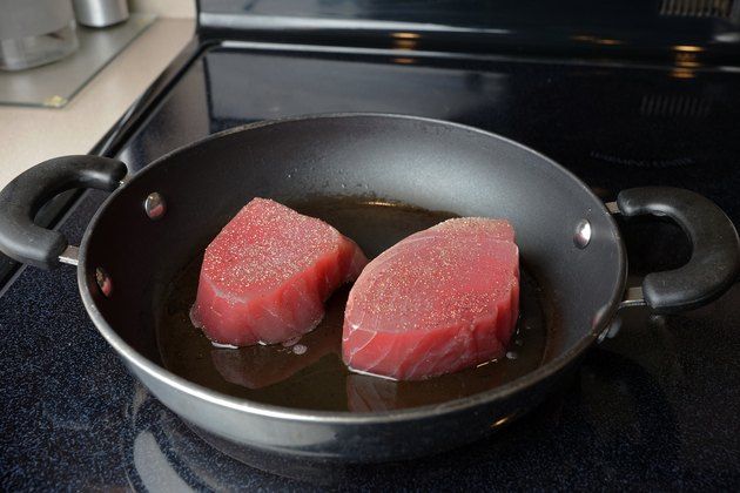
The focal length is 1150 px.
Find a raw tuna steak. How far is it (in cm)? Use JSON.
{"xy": [270, 276], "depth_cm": 59.9}
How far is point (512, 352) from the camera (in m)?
0.589
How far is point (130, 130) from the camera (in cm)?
75.3
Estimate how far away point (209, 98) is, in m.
0.800
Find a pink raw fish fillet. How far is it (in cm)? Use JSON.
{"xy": [436, 301], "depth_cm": 57.7}
